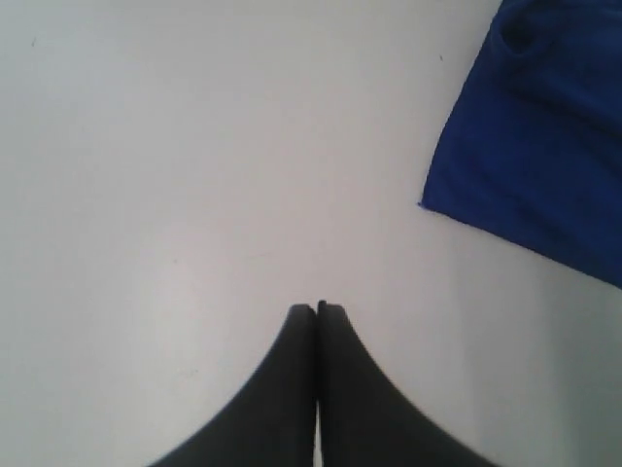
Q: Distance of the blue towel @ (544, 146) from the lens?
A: 38.3 cm.
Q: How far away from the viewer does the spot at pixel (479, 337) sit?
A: 34.9 cm.
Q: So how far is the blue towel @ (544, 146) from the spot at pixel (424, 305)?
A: 16.0 cm.
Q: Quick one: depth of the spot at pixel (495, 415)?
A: 33.2 cm.
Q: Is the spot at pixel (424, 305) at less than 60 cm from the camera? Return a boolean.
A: True
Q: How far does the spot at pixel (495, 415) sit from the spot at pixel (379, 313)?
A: 10.2 cm.
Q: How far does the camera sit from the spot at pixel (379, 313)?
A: 35.8 cm.
